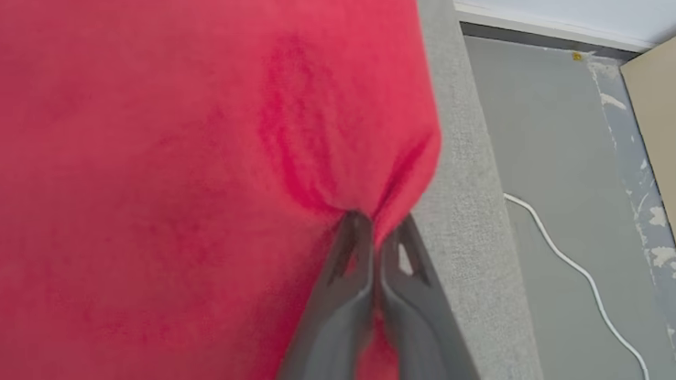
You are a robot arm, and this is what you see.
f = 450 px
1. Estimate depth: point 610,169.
79.3 cm
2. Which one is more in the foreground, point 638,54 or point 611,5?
Point 611,5
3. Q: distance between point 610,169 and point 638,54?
28.7 cm
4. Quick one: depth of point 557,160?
75.0 cm
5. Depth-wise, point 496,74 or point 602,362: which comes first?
Point 602,362
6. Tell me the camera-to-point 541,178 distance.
72.3 cm
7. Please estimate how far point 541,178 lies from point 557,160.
5.8 cm
